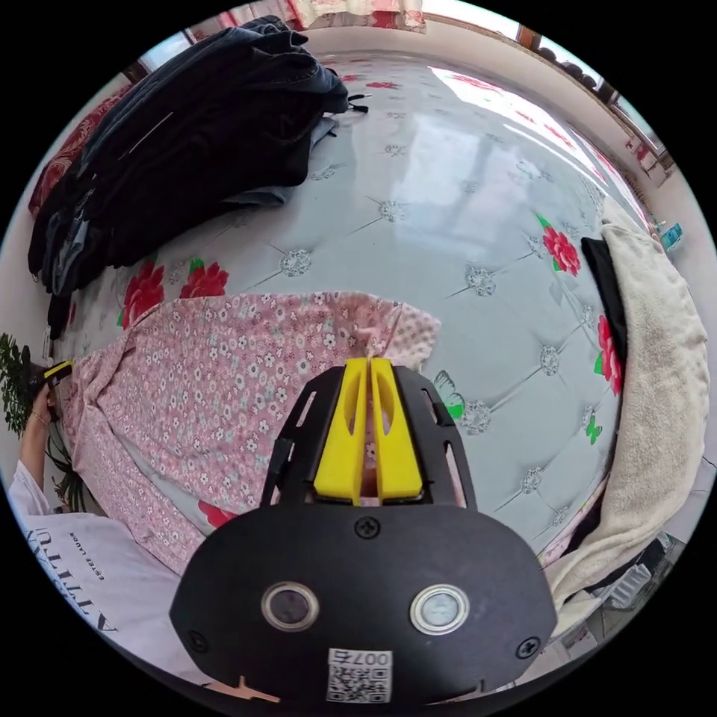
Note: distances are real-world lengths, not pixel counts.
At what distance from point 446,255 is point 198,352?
0.283 m

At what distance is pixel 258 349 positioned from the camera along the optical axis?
186 millimetres

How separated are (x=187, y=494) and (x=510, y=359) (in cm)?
41.2

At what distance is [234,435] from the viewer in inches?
7.25

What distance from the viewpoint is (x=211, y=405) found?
189 mm

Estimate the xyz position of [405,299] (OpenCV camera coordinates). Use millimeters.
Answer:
(45, -61, 182)

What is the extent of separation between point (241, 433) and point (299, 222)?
231 mm

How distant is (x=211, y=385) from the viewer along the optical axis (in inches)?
7.50

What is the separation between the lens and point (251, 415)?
18.4 cm

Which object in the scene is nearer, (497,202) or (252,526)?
(252,526)

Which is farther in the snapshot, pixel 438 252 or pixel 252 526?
pixel 438 252

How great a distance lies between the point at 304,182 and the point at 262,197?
60 millimetres

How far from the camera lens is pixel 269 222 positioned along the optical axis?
19.6cm

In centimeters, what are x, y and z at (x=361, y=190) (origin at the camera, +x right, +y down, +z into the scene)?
(0.7, -20.2, 19.1)

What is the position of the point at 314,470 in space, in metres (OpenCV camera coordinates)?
(-0.014, 0.035, 0.064)

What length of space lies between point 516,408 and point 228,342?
0.983ft

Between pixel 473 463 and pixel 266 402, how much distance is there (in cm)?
20.8

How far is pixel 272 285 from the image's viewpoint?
191 mm

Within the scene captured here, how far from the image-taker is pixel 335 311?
0.177 meters

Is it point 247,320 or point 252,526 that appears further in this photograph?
point 247,320

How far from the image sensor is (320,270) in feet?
0.618
